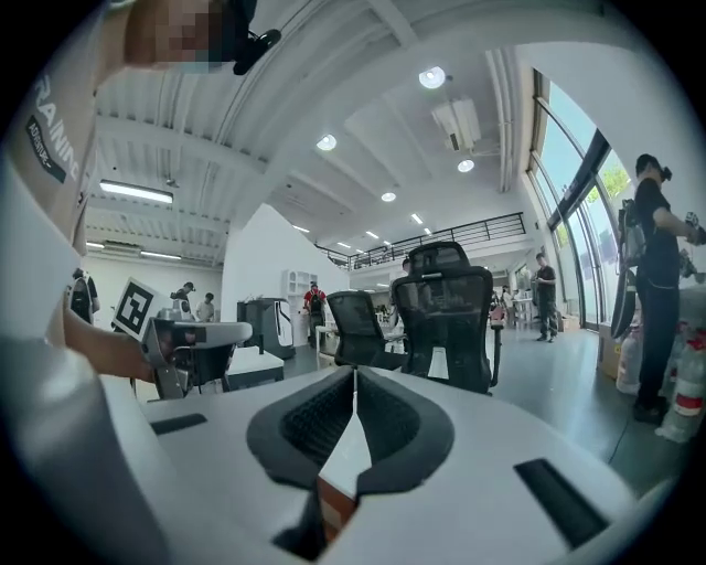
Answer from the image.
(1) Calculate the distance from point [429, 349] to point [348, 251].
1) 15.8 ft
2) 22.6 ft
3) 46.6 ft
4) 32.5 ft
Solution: 2)
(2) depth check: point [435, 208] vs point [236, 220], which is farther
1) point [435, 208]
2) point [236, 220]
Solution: 1)
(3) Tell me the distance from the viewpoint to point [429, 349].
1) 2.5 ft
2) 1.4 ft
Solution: 1)
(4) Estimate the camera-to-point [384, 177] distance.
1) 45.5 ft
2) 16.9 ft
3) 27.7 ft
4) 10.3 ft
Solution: 2)
